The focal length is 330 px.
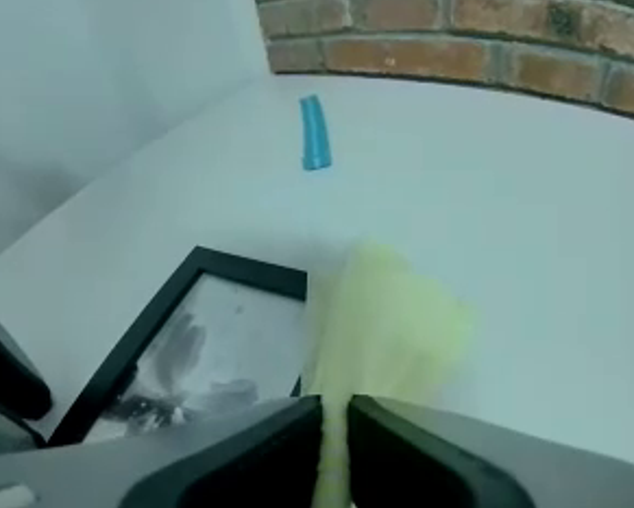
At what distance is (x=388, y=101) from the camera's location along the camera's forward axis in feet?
1.115

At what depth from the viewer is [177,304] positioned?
174 mm

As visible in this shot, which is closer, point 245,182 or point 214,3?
point 245,182

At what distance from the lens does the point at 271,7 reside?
416 millimetres

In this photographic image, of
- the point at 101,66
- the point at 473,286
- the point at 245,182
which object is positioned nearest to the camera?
the point at 473,286

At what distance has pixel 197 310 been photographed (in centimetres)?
16.9

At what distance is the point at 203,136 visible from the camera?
359mm

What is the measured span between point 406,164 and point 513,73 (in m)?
0.213

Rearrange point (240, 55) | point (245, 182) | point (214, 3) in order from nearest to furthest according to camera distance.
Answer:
point (245, 182)
point (214, 3)
point (240, 55)

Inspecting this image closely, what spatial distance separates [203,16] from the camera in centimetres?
38.3

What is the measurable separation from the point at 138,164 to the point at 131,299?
0.693 feet

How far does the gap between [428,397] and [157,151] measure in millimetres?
372

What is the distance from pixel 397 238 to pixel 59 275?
0.258m

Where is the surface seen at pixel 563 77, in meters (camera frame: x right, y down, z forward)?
(0.268, -0.192, 0.274)

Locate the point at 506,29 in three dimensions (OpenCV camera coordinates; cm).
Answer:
(20.4, -24.4, 27.7)

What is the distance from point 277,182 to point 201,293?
0.389 feet

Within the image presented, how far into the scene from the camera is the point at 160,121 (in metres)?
0.408

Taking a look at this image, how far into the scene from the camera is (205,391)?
0.448 ft

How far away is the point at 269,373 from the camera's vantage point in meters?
0.138

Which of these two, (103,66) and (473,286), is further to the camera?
(103,66)

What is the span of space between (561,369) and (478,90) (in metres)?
0.336

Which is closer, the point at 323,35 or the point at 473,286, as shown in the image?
the point at 473,286

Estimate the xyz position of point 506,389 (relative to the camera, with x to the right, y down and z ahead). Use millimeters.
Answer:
(78, 58, 119)
